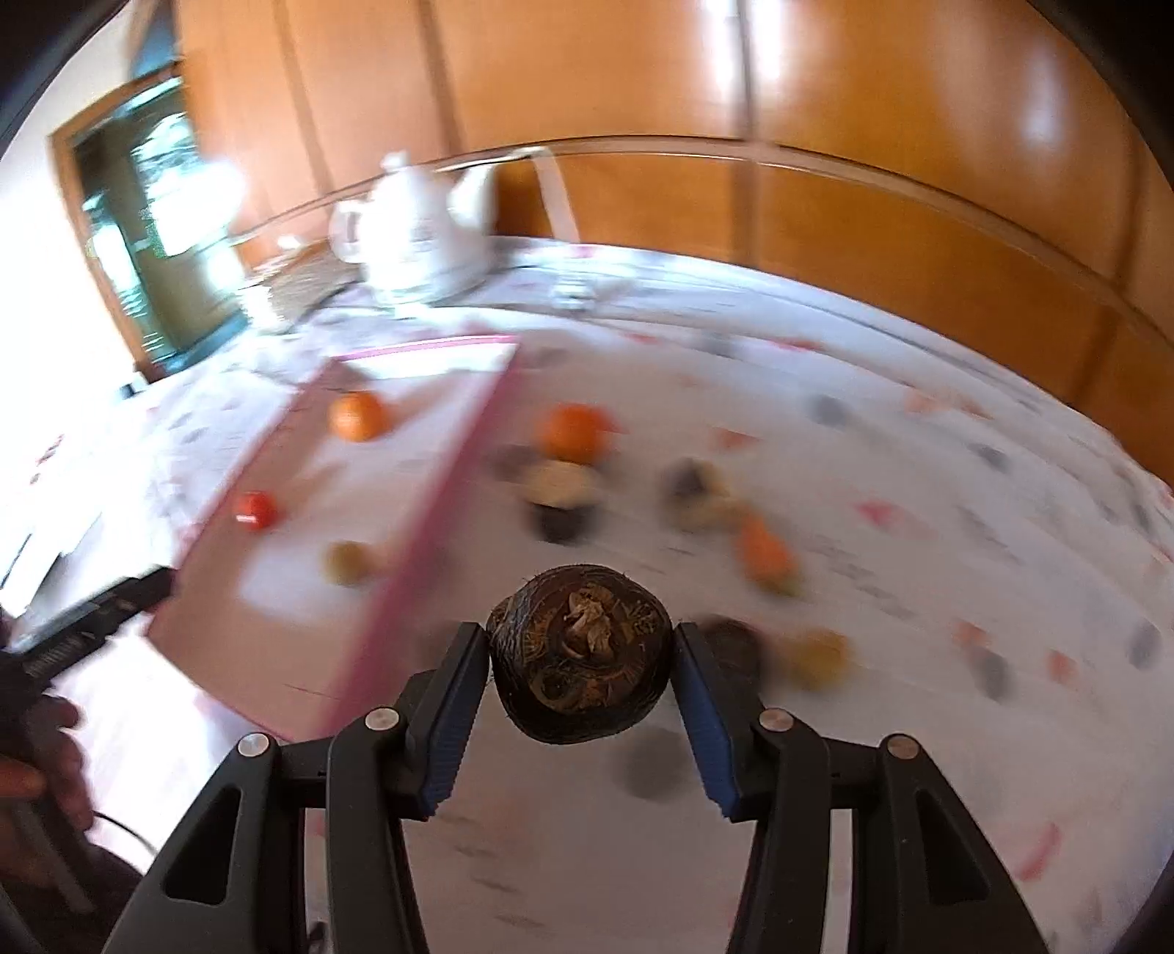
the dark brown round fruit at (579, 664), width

Just about 4.7 centimetres.

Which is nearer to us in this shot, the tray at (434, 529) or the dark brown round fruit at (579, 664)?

The dark brown round fruit, by the look of it.

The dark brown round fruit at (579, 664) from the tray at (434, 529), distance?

Approximately 14.9 centimetres.

